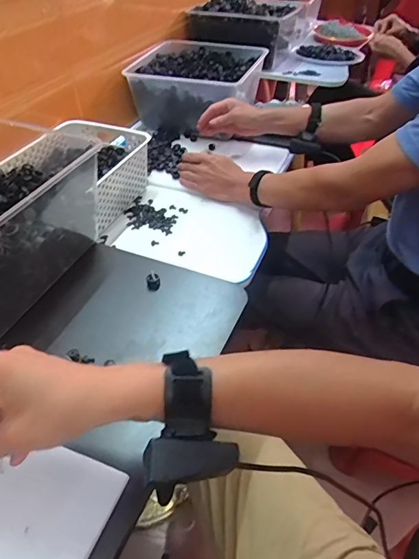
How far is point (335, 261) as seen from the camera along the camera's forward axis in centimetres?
103.2

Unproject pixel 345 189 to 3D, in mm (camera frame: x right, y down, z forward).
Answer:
(219, -145, 696)

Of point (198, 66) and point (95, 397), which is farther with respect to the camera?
point (198, 66)

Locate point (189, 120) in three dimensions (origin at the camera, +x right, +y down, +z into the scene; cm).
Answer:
(-5.3, -42.7, 115.9)

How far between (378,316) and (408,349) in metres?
0.081

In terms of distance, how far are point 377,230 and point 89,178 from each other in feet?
2.367

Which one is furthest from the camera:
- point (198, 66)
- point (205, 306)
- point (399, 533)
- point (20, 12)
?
point (198, 66)

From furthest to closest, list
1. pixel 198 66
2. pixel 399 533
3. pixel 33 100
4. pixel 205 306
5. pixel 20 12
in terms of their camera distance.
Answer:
pixel 198 66 → pixel 33 100 → pixel 399 533 → pixel 20 12 → pixel 205 306

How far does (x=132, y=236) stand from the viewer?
826 millimetres

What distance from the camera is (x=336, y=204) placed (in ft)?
2.420

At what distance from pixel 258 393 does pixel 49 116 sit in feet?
2.977

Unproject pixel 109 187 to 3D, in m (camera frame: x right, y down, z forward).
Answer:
(-0.184, -0.169, 0.795)

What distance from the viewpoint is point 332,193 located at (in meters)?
0.711

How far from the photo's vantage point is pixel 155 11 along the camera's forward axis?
1.333 m

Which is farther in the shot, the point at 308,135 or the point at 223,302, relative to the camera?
the point at 308,135

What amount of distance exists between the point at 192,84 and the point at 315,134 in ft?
1.059

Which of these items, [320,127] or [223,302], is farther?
[320,127]

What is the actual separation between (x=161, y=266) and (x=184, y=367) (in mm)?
321

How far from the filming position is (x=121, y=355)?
0.476 metres

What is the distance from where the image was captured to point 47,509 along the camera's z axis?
0.348m

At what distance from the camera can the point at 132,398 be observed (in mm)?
321

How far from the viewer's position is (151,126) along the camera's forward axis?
3.953 feet

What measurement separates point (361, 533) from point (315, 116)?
0.872 metres
